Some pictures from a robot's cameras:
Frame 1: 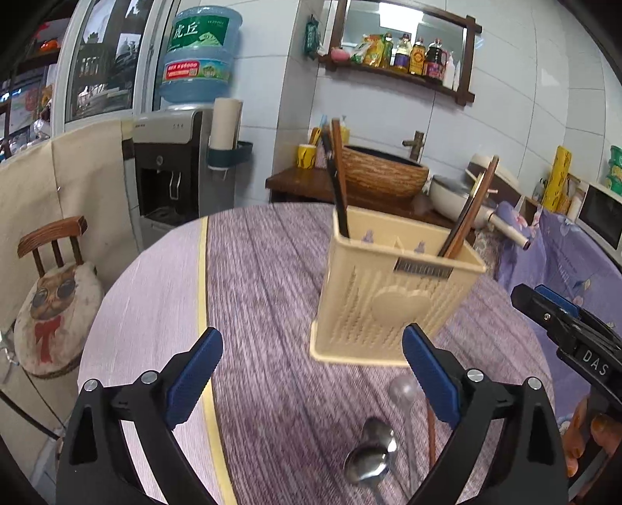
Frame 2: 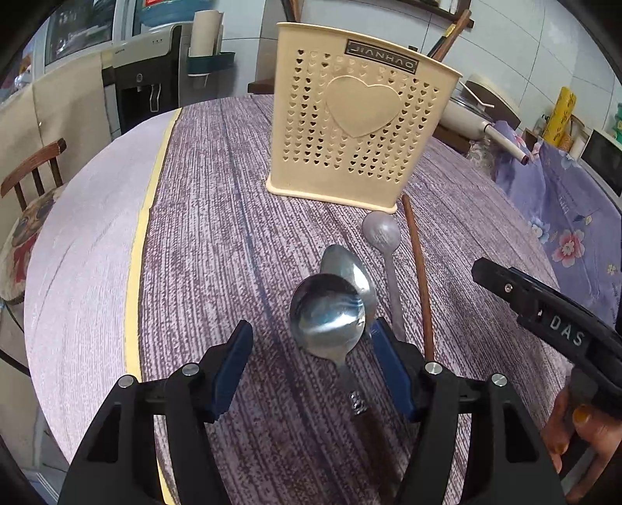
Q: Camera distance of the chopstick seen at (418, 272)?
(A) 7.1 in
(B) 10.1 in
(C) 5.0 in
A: A
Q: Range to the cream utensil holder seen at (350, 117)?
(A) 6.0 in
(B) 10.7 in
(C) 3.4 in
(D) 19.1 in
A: A
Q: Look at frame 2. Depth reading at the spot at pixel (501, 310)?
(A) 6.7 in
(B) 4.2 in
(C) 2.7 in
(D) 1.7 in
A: A
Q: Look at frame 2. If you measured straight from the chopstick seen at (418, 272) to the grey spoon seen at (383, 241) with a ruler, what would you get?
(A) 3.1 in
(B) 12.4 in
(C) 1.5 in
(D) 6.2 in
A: C
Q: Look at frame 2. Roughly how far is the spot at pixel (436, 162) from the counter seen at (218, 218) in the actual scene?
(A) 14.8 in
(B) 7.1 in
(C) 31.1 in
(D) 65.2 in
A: A
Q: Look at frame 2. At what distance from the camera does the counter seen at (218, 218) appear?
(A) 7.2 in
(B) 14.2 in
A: A
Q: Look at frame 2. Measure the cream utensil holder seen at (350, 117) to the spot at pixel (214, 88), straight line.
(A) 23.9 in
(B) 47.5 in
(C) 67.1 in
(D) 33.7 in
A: D
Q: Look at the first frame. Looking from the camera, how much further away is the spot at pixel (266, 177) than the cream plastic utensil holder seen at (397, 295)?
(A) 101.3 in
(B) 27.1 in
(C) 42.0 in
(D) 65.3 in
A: B
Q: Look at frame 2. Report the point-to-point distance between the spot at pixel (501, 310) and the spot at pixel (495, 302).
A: 0.4 in.
